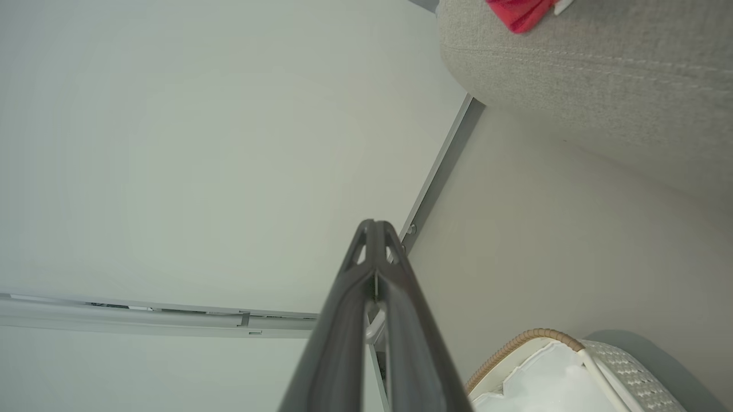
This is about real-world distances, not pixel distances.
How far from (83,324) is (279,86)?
804 millimetres

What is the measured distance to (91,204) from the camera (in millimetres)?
639

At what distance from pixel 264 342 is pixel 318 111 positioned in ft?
2.181

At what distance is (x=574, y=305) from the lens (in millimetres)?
454

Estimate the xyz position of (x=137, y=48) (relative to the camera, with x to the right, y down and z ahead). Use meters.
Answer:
(-0.430, -0.296, 0.513)

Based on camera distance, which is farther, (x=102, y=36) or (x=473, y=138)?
(x=473, y=138)

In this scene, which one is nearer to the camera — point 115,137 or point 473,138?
point 115,137

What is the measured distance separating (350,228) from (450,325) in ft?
1.224

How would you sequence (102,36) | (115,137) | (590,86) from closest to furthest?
(590,86) → (102,36) → (115,137)

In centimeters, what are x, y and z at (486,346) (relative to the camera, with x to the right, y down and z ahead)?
(26.0, 30.5, 60.1)

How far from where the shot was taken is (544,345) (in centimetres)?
36.1

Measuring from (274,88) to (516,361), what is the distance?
2.175 ft

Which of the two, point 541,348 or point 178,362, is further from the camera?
point 178,362

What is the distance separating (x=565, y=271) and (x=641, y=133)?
388mm

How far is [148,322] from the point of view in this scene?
0.777 m

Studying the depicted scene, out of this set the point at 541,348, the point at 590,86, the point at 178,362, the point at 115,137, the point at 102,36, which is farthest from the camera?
the point at 178,362

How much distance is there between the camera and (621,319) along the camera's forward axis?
389mm

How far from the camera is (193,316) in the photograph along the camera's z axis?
825mm

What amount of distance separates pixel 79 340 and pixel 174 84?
68.1cm

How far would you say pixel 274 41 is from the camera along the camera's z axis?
563 mm

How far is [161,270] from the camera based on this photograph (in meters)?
0.777

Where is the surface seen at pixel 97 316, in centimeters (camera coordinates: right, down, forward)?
(-72.3, 30.0, 73.0)

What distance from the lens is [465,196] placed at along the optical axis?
0.754 meters
